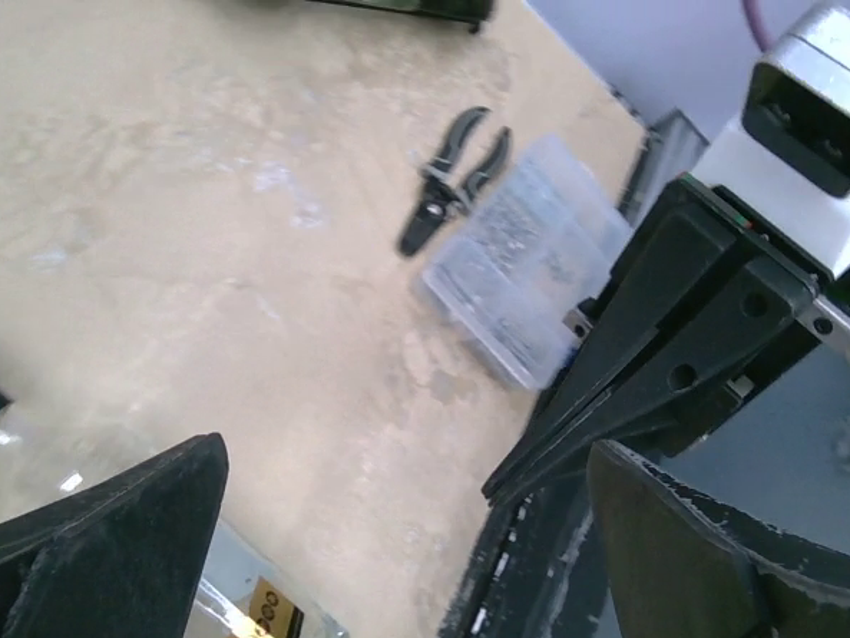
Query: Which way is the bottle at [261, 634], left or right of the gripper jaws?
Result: left
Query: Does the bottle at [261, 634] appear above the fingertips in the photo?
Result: no
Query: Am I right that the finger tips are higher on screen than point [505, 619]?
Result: yes
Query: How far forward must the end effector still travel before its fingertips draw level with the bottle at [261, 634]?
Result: 24 millimetres
